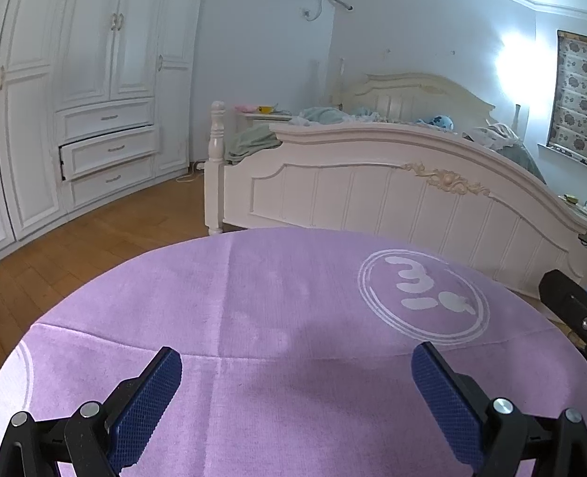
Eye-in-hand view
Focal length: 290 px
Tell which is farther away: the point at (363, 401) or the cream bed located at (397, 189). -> The cream bed located at (397, 189)
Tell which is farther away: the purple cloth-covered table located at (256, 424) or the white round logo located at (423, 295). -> The white round logo
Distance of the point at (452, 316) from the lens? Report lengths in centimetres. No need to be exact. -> ~25 centimetres
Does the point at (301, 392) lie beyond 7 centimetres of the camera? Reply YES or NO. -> YES
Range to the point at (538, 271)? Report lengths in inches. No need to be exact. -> ~34 inches
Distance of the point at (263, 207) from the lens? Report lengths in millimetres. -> ~1249 millimetres
